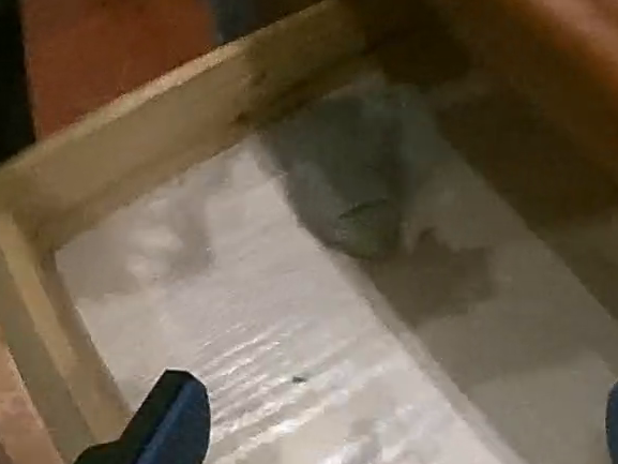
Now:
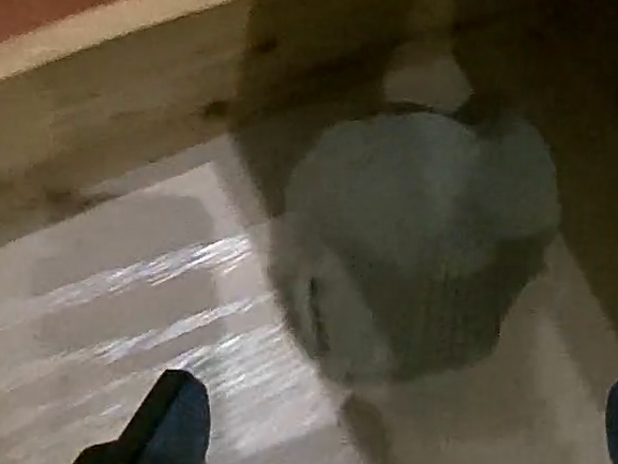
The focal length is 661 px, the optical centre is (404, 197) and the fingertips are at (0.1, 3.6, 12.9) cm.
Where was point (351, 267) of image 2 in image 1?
[329, 188]
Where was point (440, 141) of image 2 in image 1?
[369, 113]
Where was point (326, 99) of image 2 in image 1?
[303, 105]
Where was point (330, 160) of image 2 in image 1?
[310, 135]
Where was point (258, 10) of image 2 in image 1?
[248, 59]
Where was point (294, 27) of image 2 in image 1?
[273, 65]
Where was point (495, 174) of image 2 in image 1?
[413, 126]
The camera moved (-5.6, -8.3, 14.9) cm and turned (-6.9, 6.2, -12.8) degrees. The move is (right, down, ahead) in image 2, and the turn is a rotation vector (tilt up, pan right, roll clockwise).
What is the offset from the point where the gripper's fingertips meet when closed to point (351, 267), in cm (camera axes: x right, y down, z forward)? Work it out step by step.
Match in image 1: (329, 188)
Lens distortion: small
With the camera's turn undone = (329, 188) rotated by (6.9, -6.2, 12.8) degrees = (268, 82)
Parallax in y = 82 − 267 = -185 px
Pixels from centre = 82 − 197 = -115 px
Depth = (focal length × move down − pixels from centre × move ahead) ÷ parallax = (661 × (-8.3) − (-115) × 14.9) ÷ (-185) = (-5486.3 − (-1713.5)) ÷ (-185) = -3772.8 ÷ (-185) = 20.4 cm
Right of the camera = (x − centre x) × depth ÷ focal length = (351 − 404) × 20.4 ÷ 661 = -1.6 cm
Down from the camera = (y − centre y) × depth ÷ focal length = (267 − 197) × 20.4 ÷ 661 = 2.2 cm
From the fingertips = (right, down, depth) − fingertips = (-1.6, 2.2, 20.4) − (0.1, 3.6, 12.9) = (-1.7, -1.4, 7.5) cm
Between the fingers? no
